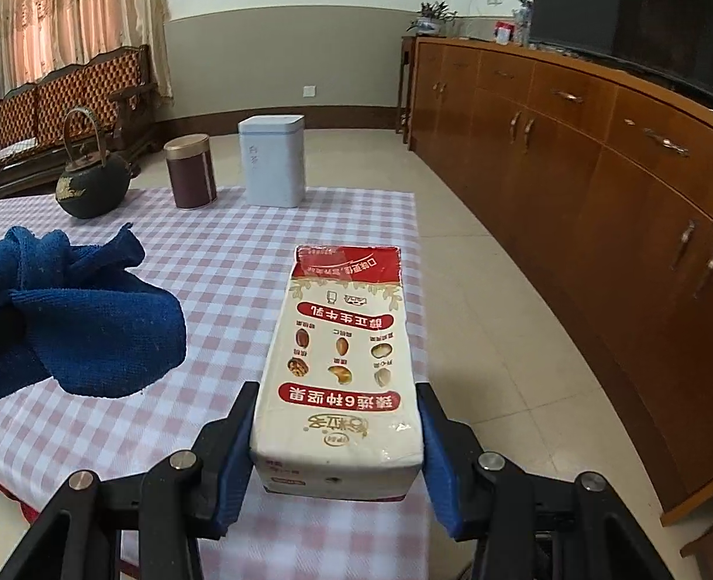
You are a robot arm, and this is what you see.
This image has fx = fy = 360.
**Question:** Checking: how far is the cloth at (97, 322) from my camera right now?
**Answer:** 4.5 inches

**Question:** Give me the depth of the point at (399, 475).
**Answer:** 3.5 inches

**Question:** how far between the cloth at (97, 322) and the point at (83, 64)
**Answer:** 115.6 inches

